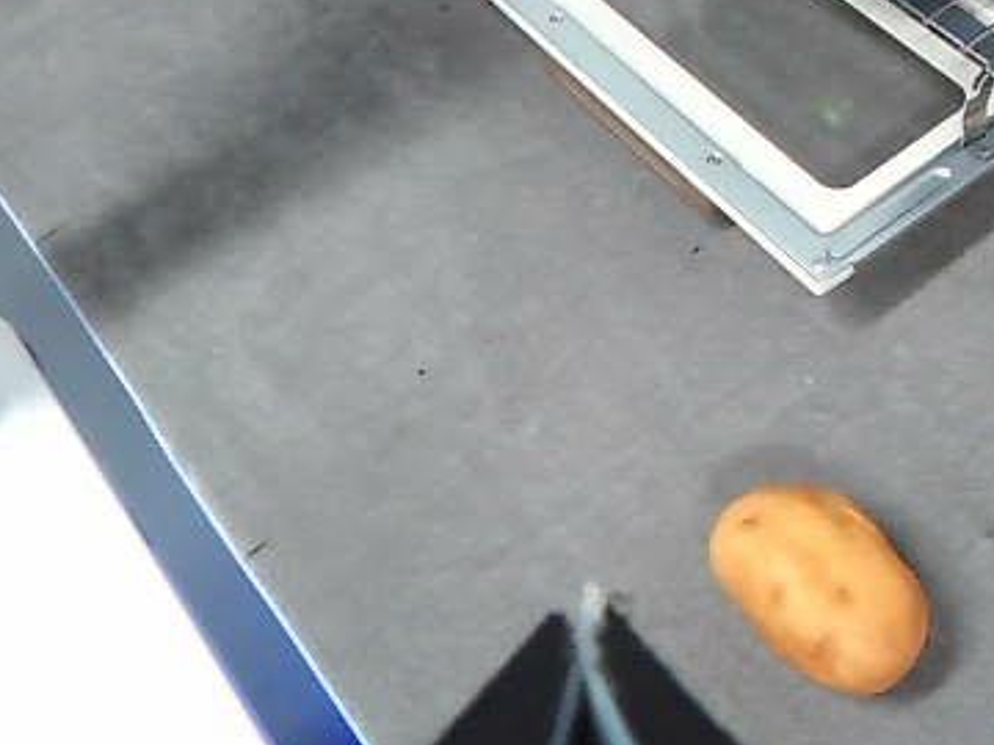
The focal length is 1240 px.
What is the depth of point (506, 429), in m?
0.561
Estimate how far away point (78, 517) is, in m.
0.558
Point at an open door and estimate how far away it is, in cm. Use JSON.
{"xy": [746, 34], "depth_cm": 66.2}
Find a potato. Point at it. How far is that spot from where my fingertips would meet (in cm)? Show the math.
Where the fingertips would meet: pixel (586, 641), depth ≈ 13.4 cm
Potato: pixel (815, 591), depth ≈ 45.9 cm
Ahead = object depth - fingertip depth = 45.9 - 13.4 = 32.5 cm
Right of the fingertips ≈ 8.4 cm
Down from the fingertips ≈ 4.4 cm
Total distance = sqrt(ahead^2 + right^2 + down^2) = sqrt(32.5^2 + 8.4^2 + 4.4^2) = 33.9 cm
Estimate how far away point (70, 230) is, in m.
0.639
